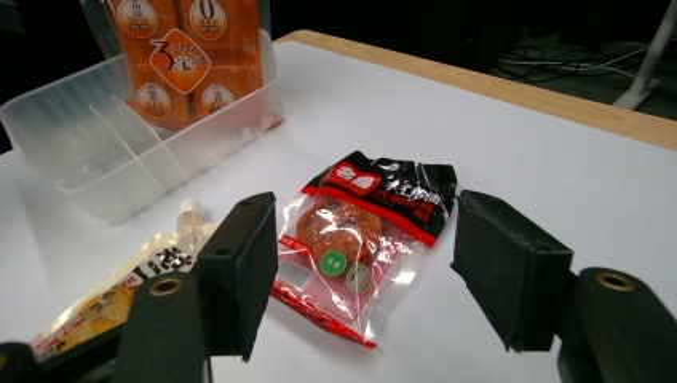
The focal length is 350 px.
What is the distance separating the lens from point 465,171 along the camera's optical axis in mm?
289

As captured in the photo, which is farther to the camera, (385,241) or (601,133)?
(601,133)

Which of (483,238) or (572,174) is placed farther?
(572,174)

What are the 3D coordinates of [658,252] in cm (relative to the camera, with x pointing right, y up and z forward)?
(19.6, -3.8, 21.1)

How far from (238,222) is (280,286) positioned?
15.3 cm

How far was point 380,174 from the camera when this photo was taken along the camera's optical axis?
11.33 inches

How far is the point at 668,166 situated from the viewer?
0.848 ft

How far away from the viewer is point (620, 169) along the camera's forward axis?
263 mm

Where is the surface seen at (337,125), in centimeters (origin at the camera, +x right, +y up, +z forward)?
(0.0, 7.1, 37.1)

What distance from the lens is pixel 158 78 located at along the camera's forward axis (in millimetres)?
354

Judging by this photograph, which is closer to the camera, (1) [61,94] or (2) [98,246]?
(2) [98,246]

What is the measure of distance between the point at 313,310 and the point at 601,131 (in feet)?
0.94

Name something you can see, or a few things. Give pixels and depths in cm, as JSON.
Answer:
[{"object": "packet", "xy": [363, 240], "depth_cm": 23.2}]

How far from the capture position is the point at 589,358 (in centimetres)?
6.0

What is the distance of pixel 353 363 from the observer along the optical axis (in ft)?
0.64

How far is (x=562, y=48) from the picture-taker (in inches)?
69.72

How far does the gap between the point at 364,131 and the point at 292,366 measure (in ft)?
0.76

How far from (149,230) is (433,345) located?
250 mm
